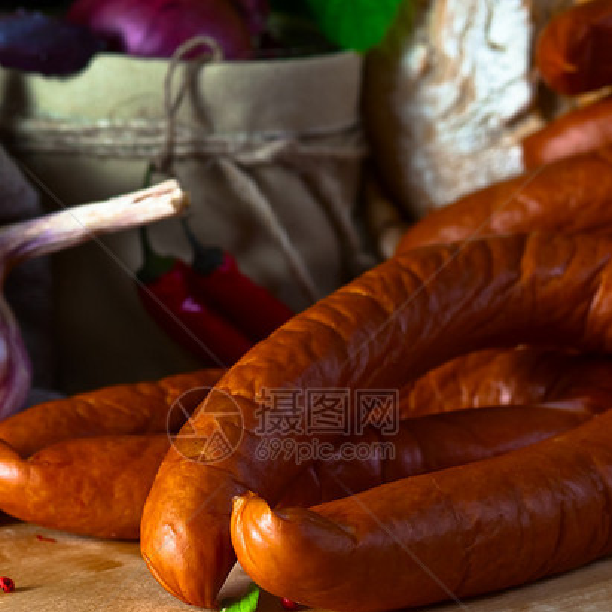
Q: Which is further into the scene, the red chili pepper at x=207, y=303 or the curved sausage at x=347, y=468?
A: The red chili pepper
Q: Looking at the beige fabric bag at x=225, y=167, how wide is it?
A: 12.3 centimeters
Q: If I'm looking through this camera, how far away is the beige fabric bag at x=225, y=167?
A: 71.6 centimeters
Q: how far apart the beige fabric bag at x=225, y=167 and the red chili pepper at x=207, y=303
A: 5.4 centimeters
